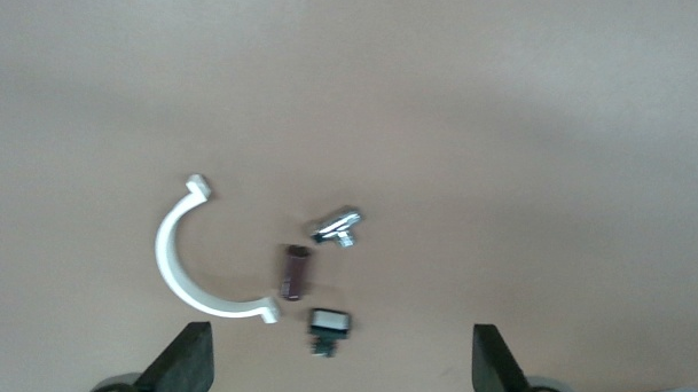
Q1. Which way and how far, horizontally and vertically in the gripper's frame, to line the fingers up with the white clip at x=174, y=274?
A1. The gripper should go 0.222 meters to the left and 0.079 meters down.

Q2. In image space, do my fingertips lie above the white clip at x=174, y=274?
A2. No.

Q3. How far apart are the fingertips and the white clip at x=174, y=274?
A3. The white clip at x=174, y=274 is 0.424 meters away.

